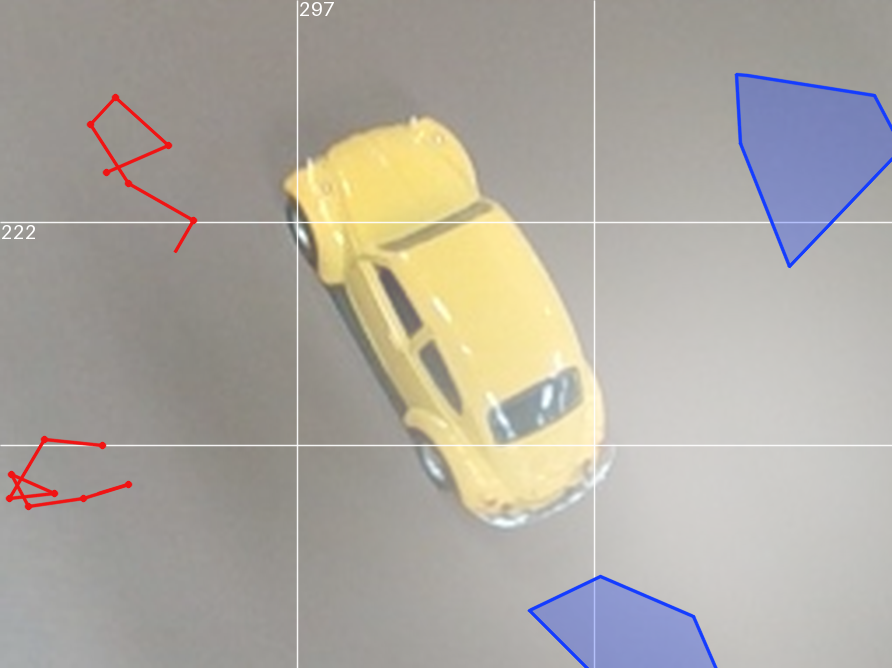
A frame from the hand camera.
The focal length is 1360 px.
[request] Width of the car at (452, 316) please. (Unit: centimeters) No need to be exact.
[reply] 5
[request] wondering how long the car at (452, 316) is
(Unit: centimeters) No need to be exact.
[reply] 11
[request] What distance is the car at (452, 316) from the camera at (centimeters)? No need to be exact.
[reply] 32
